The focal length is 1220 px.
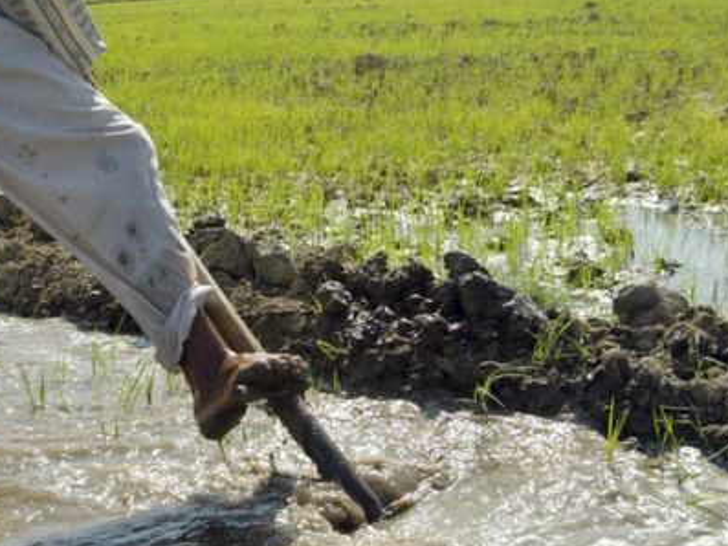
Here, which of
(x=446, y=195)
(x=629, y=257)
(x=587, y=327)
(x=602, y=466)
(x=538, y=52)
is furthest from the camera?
(x=538, y=52)

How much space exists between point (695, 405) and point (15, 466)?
1714 millimetres

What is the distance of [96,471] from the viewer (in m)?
2.98

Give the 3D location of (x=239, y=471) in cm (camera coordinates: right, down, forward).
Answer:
(-30, 48, 295)

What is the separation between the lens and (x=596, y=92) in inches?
370

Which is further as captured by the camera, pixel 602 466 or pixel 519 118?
pixel 519 118

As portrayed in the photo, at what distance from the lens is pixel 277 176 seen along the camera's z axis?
6.34 metres

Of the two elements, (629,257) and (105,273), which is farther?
(629,257)

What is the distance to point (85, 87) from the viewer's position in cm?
248

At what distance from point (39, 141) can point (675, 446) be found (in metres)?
1.68

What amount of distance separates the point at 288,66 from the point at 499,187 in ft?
22.1

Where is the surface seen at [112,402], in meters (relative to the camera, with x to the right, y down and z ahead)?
(-0.72, 0.37, 3.47)

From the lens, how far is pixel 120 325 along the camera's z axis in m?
4.11

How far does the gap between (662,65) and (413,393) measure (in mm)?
8136

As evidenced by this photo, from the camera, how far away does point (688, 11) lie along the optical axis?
685 inches

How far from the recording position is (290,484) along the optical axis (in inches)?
113

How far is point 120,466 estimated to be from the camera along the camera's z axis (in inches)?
119

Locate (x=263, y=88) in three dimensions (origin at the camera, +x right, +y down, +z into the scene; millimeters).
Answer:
(-870, -1592, 10504)

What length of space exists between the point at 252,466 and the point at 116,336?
4.26ft

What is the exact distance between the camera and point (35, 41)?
8.19 ft

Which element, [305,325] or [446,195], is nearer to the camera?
[305,325]

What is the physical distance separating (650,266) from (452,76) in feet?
20.8

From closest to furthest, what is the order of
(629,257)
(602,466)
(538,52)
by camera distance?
(602,466) → (629,257) → (538,52)
